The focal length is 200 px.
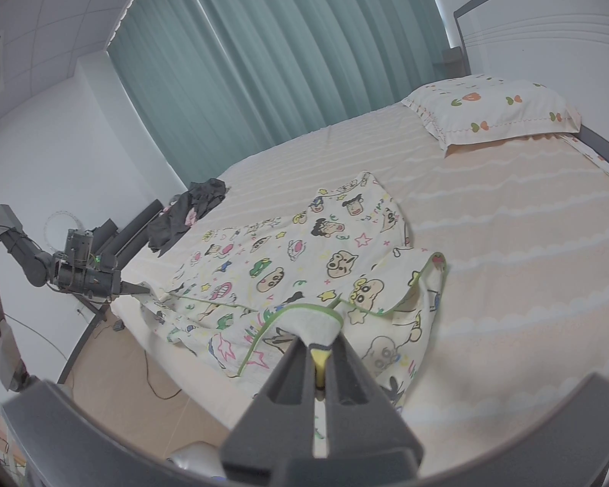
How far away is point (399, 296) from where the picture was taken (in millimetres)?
187

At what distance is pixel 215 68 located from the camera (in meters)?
1.304

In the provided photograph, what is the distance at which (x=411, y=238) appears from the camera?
25.8cm

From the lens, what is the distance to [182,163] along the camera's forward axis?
2240 mm

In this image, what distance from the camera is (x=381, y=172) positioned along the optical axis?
1.407 feet

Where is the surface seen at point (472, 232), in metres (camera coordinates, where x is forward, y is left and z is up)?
(0.210, -0.224, 0.011)

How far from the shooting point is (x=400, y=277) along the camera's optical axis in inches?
7.73

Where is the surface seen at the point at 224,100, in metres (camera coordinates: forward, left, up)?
(1.521, 0.780, 1.339)

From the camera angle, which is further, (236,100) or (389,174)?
(236,100)

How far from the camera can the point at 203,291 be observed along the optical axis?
1.290 feet

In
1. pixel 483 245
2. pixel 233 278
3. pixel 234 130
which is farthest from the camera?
pixel 234 130

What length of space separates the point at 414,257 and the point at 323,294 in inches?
4.82

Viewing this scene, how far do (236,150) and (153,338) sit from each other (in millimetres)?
1985

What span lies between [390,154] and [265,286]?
45.7cm

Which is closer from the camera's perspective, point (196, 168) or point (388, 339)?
point (388, 339)

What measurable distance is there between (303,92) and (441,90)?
46.20 inches

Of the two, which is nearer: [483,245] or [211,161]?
[483,245]

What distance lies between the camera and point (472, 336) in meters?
0.140

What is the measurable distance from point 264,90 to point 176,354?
72.63 inches

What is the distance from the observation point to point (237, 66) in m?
1.261

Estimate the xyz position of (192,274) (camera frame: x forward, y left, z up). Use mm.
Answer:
(469, 285, -82)

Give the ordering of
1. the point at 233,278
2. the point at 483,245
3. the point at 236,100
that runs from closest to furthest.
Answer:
the point at 483,245
the point at 233,278
the point at 236,100

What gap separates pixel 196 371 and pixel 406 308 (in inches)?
12.20
